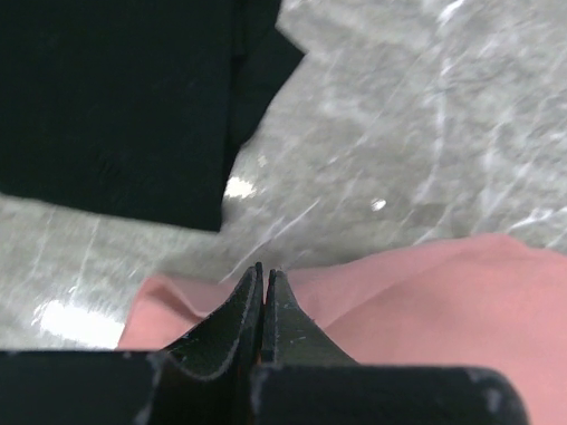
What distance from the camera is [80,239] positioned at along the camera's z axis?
0.226 m

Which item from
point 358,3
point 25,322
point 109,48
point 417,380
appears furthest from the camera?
point 358,3

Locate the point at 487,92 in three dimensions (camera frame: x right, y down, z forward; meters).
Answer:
(0.118, -0.070, 0.254)

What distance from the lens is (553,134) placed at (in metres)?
0.258

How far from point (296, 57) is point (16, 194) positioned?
15.1 cm

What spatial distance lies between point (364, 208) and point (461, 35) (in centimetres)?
11.5

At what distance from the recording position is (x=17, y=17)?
16.8 cm

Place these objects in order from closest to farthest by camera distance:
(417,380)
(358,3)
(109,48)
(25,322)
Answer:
(417,380) → (109,48) → (25,322) → (358,3)

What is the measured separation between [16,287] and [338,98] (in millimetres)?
197

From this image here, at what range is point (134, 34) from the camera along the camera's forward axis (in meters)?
0.184

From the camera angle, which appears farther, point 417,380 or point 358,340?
point 358,340

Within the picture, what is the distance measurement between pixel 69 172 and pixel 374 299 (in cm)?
16.9

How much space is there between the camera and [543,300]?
256mm

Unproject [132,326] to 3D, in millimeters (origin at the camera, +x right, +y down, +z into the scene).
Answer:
(-79, 60, 227)

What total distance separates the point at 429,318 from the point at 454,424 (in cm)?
23.6

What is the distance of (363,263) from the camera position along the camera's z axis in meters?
0.242

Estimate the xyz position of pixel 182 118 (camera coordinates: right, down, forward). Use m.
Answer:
(-0.045, -0.041, 0.195)

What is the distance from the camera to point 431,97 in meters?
0.249

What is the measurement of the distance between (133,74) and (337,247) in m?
0.134

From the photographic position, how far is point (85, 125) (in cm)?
18.2

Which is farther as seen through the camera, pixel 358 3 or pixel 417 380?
pixel 358 3

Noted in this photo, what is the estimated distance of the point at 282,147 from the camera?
0.784 feet

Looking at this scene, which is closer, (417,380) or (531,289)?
(417,380)
